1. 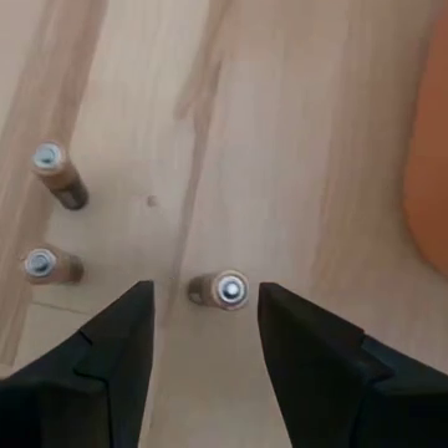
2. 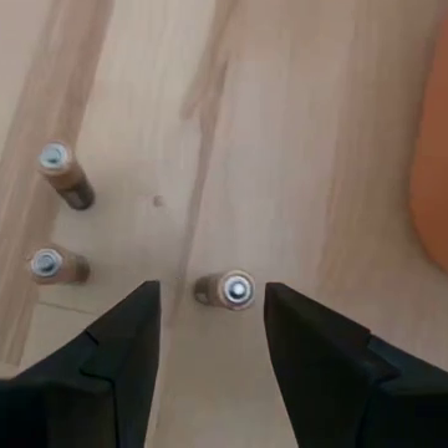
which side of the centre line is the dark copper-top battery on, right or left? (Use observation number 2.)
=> left
